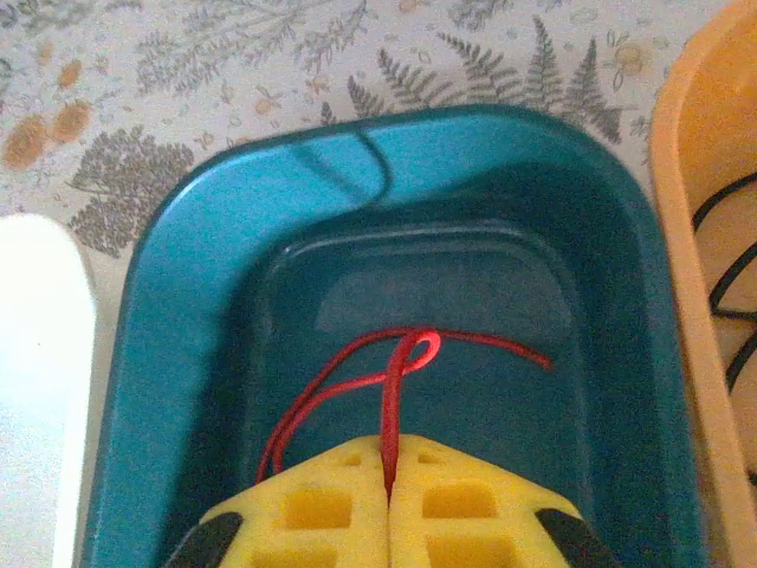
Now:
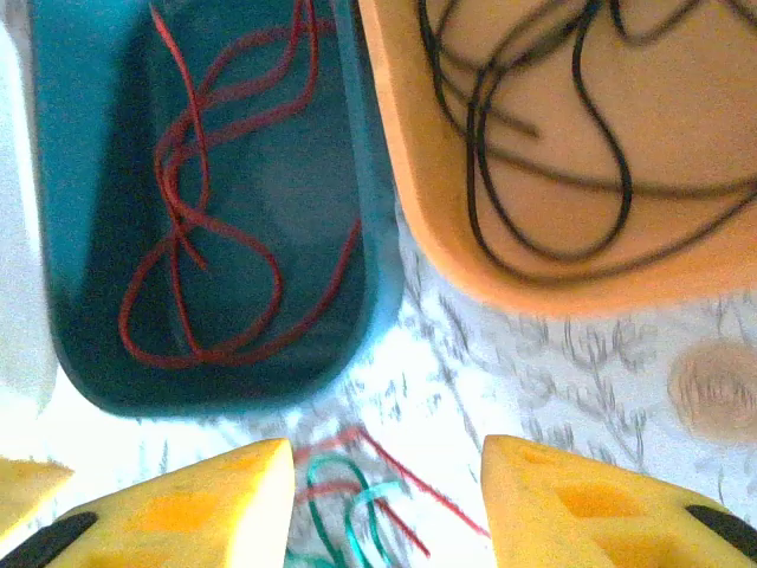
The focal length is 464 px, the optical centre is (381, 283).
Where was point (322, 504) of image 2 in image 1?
out of view
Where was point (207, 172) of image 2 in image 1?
hidden
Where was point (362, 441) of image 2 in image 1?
out of view
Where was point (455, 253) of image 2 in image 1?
out of view
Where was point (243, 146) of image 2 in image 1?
hidden
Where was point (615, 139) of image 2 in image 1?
out of view
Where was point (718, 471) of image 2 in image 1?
out of view
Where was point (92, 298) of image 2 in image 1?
out of view
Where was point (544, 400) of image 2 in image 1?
out of view
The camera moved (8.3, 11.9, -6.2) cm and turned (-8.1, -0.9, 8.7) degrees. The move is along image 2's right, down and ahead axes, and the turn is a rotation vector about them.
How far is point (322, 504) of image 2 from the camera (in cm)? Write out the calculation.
Same point in image 1: out of view, so can't triangulate
Depth ≈ 23.0 cm
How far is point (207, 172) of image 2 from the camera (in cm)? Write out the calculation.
Same point in image 1: hidden, so can't triangulate
Depth ≈ 25.7 cm
